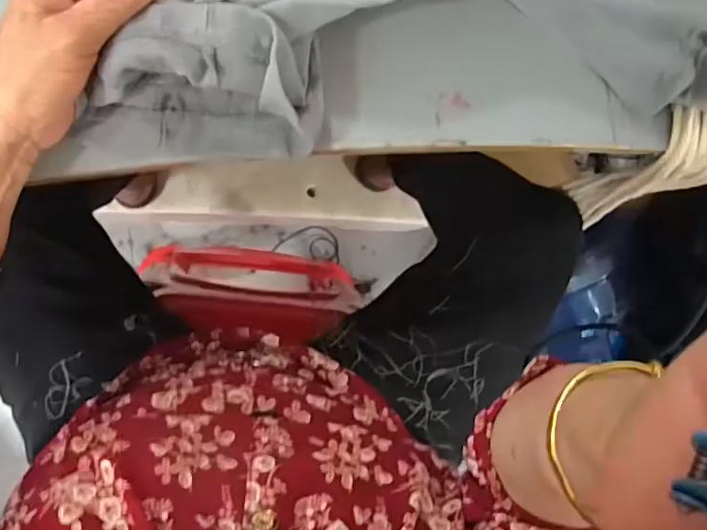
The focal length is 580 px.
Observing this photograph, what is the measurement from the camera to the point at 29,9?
21.2 centimetres

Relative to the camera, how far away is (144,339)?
44.7 centimetres

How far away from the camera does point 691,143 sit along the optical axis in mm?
349

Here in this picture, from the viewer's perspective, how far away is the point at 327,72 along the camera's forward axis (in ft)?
1.02

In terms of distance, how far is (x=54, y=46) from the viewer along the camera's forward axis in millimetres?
214

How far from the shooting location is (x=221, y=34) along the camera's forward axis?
25.0 cm
